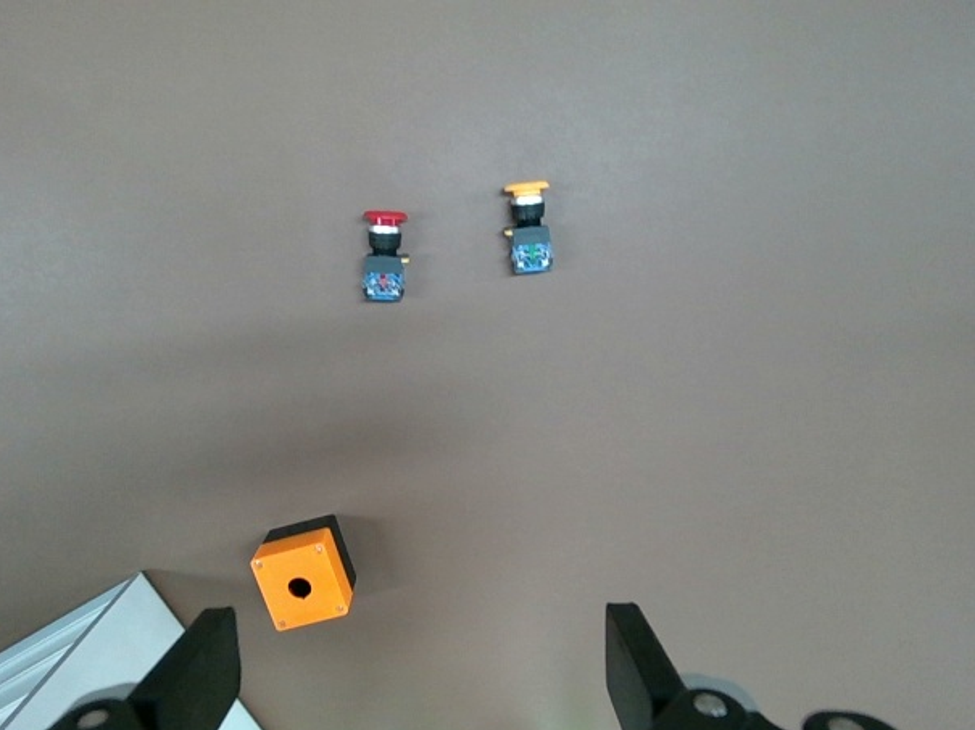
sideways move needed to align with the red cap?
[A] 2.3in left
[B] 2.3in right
A
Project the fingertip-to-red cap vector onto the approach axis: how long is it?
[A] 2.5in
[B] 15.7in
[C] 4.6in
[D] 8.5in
B
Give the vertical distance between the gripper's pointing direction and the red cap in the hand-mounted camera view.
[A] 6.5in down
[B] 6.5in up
B
